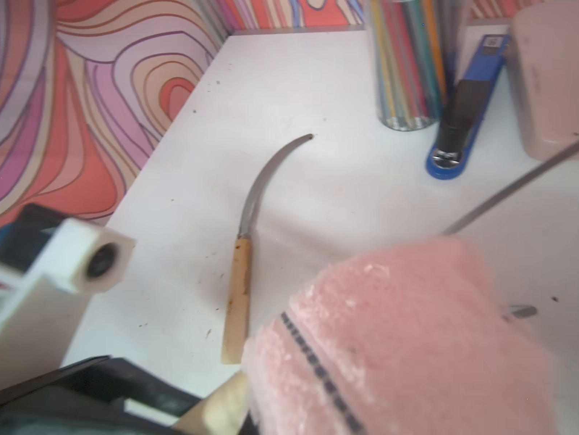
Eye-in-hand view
**Work out how far the smooth pink case located at (572, 75) is from the camera's viewpoint.**
Approx. 8.1 in.

**Say whether pixel (205, 371) is located less than 8 in from the camera that shot this. (Y/N)**
N.

**dist pixel (80, 136) to the blue stapler located at (463, 112)?**
Approx. 23.8 in.

**the depth at the blue stapler located at (463, 112)?**
Approx. 8.3 in.

**Checking: how far is pixel (435, 130) from my camera right now?**
Approx. 10.8 in.

**How far would I have to move to get from the smooth pink case located at (572, 75) to pixel (205, 371) in a straight line?**
Approx. 17.9 in.

**checking depth order, pixel (80, 136) or pixel (233, 255) nearer the camera?**
Pixel (233, 255).

